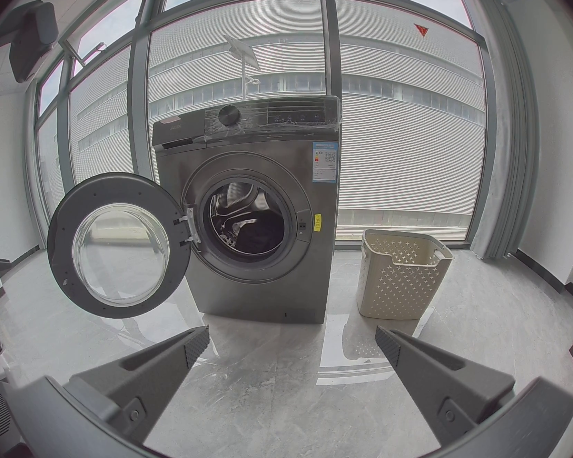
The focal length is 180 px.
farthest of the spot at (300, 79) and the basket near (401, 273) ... The spot at (300, 79)
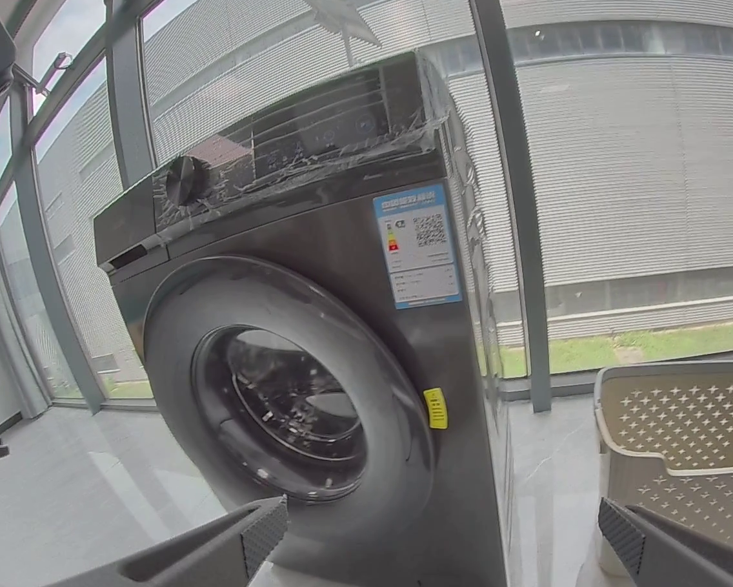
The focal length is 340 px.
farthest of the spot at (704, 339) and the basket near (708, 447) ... The spot at (704, 339)
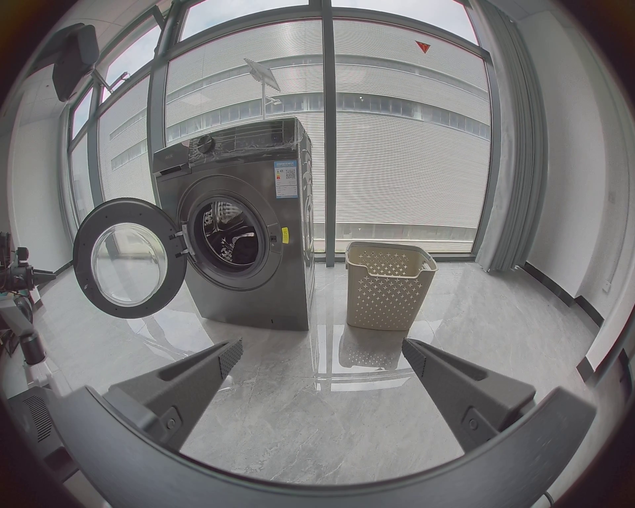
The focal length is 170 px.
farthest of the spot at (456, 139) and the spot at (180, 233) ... The spot at (456, 139)
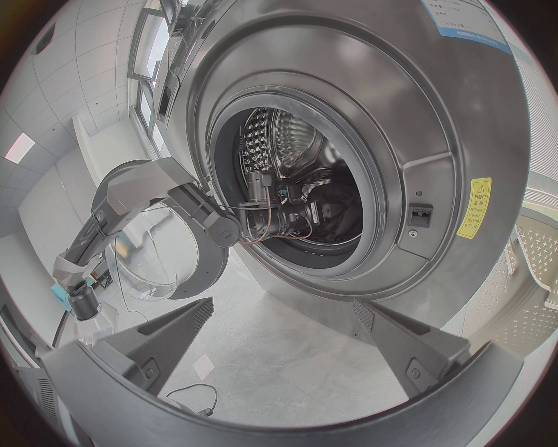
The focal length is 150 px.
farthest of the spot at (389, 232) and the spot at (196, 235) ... The spot at (196, 235)
